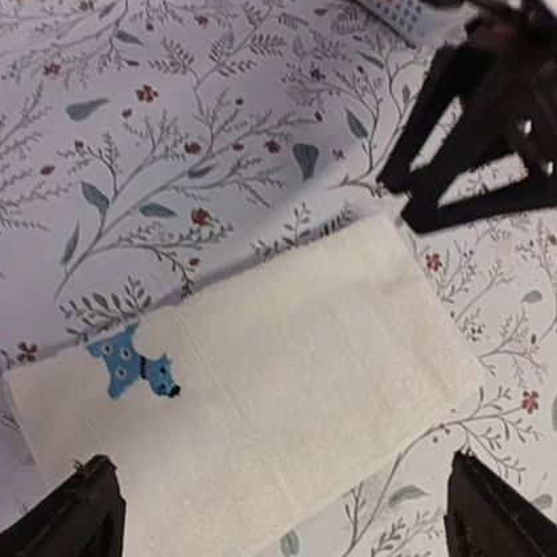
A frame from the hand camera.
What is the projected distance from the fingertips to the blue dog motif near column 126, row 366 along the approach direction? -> around 4.0 inches
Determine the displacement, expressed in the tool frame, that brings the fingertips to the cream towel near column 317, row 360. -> right: 0.7 inches; down: 2.5 inches; forward: 4.9 inches
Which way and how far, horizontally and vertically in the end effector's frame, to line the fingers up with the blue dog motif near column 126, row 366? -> left: 3.0 inches; down: 2.0 inches
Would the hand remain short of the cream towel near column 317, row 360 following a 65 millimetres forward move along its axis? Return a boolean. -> true
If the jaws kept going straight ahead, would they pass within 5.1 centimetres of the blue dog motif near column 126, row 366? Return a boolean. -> false
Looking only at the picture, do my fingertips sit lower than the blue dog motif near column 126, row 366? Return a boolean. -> true
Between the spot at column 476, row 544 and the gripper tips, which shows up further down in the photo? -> the spot at column 476, row 544
